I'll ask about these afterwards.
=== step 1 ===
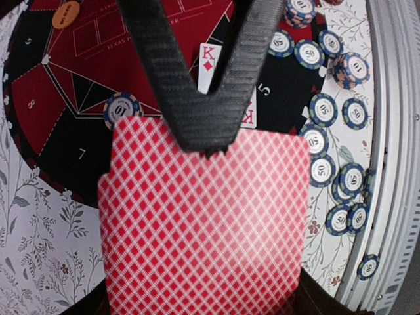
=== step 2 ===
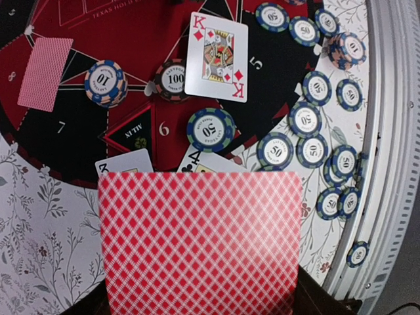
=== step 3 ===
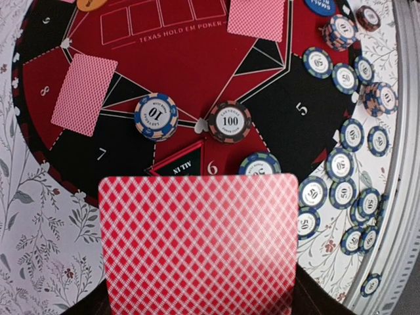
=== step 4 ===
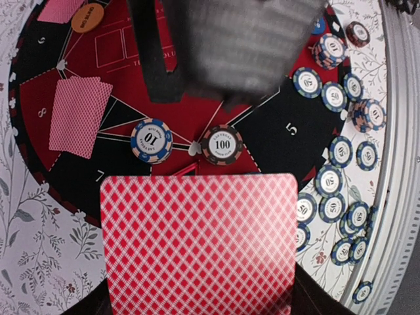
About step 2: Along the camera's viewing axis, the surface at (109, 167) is 20.7 cm out.
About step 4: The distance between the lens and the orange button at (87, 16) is 22.7 cm.
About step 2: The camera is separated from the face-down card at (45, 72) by 20.1 cm.
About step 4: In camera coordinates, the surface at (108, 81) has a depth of 22.9 cm.
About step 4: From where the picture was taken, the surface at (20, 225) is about 21.8 cm away.
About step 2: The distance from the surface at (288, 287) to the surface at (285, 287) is 0.1 cm.
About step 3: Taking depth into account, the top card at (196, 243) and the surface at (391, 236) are 32.7 cm apart.
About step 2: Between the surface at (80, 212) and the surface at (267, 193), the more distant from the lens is the surface at (80, 212).
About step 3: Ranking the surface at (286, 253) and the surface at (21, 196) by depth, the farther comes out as the surface at (21, 196).
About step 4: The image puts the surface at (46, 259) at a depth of 21.9 cm.
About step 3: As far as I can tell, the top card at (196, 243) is 6.1 cm from the camera.
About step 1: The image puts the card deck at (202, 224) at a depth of 6.1 cm.
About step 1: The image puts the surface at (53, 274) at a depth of 23.5 cm.
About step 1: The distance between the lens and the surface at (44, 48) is 23.5 cm.
